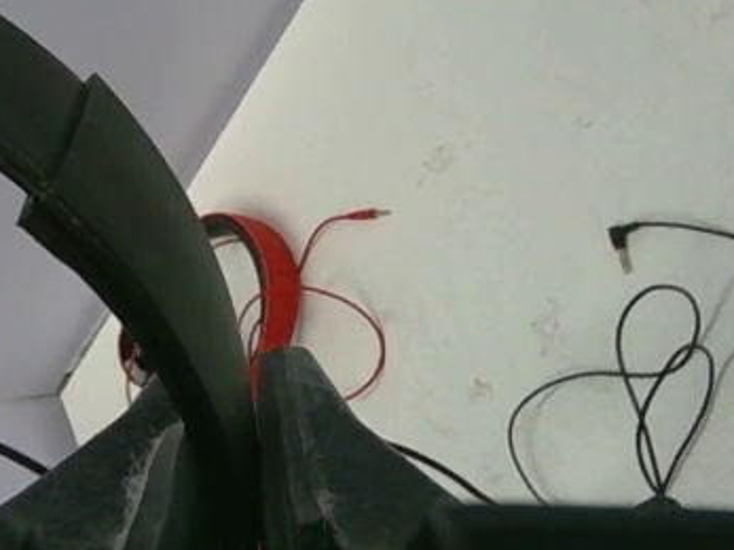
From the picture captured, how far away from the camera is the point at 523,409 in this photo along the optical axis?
24.05 inches

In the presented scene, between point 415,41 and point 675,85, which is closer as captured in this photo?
point 675,85

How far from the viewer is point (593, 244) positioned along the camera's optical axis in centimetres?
57.3

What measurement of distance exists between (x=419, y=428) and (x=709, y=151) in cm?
27.6

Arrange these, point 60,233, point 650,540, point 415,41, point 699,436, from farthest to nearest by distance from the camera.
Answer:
point 415,41 → point 699,436 → point 60,233 → point 650,540

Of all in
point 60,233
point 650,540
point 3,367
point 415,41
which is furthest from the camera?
point 3,367

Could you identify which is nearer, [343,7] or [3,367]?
[343,7]

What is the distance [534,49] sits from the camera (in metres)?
0.60

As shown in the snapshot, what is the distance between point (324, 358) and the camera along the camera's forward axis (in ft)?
2.45

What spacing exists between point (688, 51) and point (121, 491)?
510mm

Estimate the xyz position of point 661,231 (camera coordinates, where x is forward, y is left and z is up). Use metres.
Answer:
(0.543, -0.165, 0.025)

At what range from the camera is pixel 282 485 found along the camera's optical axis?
0.297 ft

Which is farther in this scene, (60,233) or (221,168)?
(221,168)

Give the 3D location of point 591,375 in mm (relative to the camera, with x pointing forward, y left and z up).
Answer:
(576, -133, -60)

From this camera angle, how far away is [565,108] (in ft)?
1.93

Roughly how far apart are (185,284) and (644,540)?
2.76 inches

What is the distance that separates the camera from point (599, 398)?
57.1 cm

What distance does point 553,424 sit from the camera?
59.3cm

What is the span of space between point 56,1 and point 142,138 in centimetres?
61.0

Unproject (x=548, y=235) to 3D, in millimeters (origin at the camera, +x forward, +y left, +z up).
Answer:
(596, -112, 25)

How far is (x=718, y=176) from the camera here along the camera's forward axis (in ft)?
1.70

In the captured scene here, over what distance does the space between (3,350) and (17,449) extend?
0.13 m

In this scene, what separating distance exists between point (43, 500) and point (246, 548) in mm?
34
